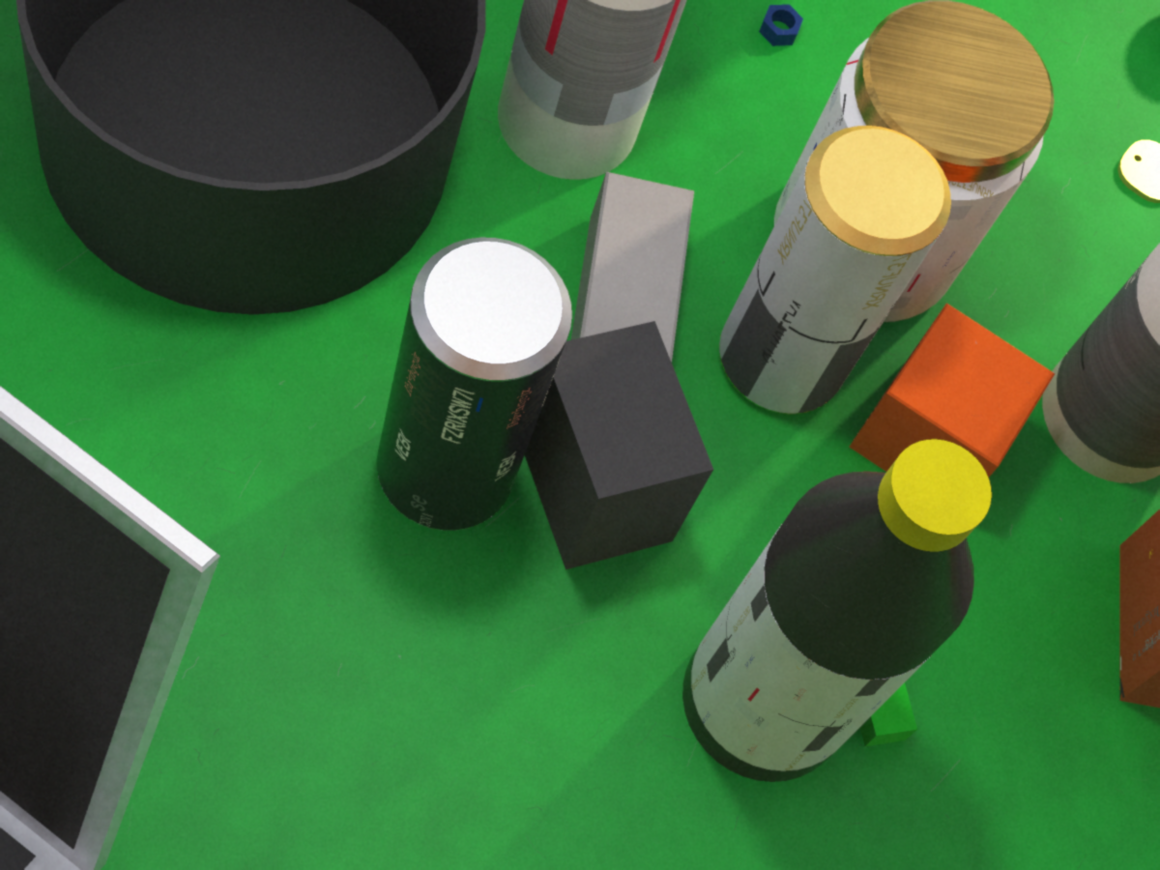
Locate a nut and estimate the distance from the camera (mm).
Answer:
(785, 17), 899 mm

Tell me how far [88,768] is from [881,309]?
1.054ft

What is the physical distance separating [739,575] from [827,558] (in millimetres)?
166

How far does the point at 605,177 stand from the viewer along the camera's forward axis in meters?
0.807

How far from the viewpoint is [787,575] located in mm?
631

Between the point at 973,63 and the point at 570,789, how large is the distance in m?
0.306

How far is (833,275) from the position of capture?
0.718m

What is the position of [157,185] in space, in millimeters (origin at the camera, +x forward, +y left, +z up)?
(714, 148, 88)

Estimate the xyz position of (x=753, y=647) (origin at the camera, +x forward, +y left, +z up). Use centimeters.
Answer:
(67.1, -5.7, -7.0)

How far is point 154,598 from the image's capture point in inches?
22.28

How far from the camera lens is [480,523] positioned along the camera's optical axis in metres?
0.768

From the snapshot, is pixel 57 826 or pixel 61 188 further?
pixel 61 188

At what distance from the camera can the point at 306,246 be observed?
0.751 metres

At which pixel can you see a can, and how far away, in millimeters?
[470, 380], 654 millimeters

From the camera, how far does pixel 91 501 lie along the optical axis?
55.6 cm

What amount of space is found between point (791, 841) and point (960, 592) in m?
0.157

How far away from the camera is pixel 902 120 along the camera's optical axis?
73.8 centimetres

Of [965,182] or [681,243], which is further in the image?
[681,243]

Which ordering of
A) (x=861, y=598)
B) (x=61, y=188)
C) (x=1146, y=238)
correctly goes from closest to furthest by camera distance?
(x=861, y=598) → (x=61, y=188) → (x=1146, y=238)
